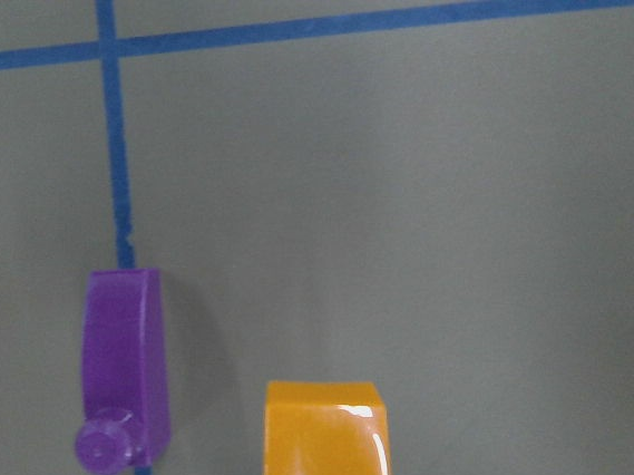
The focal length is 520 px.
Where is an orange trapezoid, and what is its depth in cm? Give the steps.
Location: (329, 453)
Edge pixels: (263, 458), (390, 458)
Span in the image = 390 - 263 = 127 px
Physical span ≈ 3.2 cm
Distance = focal length * physical span / span in the image = 520 * 3.2 / 127 = 13.1 cm
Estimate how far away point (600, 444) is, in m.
0.267
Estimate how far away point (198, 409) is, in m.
0.282
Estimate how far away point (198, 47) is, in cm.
27.7
